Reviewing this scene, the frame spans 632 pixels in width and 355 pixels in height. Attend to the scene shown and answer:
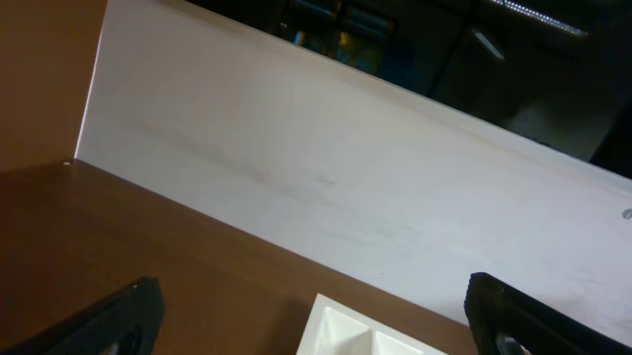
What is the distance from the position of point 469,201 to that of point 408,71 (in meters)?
0.285

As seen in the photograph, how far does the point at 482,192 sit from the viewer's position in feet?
1.988

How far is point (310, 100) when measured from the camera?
611 mm

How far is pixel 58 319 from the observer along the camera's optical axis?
345mm

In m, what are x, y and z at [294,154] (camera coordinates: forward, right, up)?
(0.635, -0.044, 0.048)

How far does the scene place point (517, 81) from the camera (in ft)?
2.060

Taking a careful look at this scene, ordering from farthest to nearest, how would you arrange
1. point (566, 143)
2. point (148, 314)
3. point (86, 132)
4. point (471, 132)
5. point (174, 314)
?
point (86, 132)
point (566, 143)
point (471, 132)
point (174, 314)
point (148, 314)

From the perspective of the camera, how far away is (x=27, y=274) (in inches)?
15.00

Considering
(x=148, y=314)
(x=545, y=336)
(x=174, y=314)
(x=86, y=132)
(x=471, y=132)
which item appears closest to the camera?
(x=545, y=336)

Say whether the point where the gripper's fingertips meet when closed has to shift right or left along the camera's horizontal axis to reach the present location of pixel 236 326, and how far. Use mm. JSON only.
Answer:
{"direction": "left", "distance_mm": 107}

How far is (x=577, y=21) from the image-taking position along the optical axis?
60.1 cm

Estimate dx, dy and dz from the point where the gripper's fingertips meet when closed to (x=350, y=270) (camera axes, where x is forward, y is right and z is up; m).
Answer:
(0.574, 0.069, -0.159)

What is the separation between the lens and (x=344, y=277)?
656mm

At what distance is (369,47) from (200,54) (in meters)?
0.334

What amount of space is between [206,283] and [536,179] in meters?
0.605

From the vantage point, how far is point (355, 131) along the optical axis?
61.3 cm

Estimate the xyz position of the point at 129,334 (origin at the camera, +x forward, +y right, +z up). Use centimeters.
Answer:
(8.0, -4.7, -4.0)

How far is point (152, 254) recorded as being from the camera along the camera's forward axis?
49.8 centimetres

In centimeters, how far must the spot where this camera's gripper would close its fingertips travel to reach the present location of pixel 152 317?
4.6

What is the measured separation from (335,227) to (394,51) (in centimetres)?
37.5

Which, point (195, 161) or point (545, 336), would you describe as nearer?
point (545, 336)

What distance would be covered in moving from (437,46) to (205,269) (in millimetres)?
598

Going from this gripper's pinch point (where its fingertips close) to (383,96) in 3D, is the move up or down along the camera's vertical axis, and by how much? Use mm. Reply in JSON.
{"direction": "up", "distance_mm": 186}

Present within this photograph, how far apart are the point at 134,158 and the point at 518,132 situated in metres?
0.796

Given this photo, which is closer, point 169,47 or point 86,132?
point 169,47

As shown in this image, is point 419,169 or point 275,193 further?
point 275,193

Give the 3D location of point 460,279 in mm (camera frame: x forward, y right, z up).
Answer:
(644, 290, -205)
